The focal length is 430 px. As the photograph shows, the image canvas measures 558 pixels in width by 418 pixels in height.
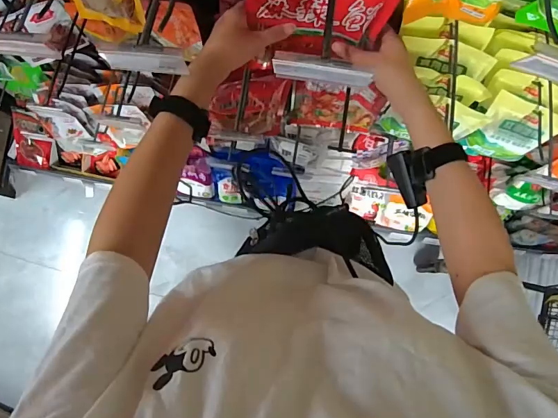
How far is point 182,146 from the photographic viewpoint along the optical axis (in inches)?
16.00

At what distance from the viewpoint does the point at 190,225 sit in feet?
5.025

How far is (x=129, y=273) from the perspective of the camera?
1.098 feet

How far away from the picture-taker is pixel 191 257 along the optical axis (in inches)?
54.63

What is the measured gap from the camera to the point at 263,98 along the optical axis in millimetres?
711

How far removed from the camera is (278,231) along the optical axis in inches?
22.24
